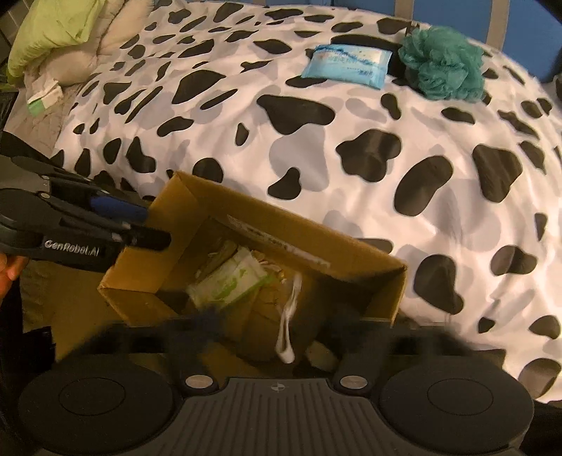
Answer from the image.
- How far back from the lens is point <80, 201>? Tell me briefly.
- Maybe 6.9in.
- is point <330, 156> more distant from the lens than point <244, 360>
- No.
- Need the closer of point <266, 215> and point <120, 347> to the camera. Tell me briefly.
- Point <120, 347>, it seems.
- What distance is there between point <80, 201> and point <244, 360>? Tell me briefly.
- It comes to 11.0in.
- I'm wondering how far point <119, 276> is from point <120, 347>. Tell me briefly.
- Approximately 8.6in.
